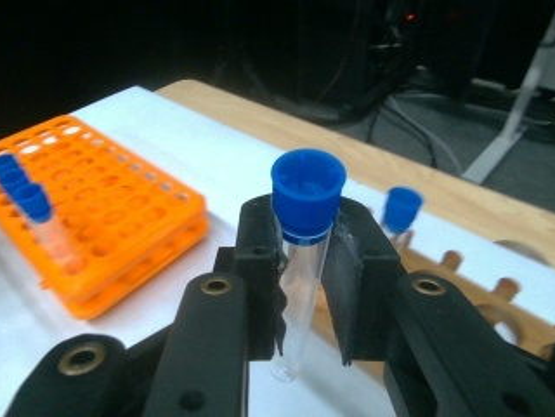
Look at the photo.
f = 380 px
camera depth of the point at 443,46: 167.5cm
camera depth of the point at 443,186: 41.1cm
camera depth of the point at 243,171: 40.9cm
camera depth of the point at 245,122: 52.8cm
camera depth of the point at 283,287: 9.1cm
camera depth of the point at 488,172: 138.2cm
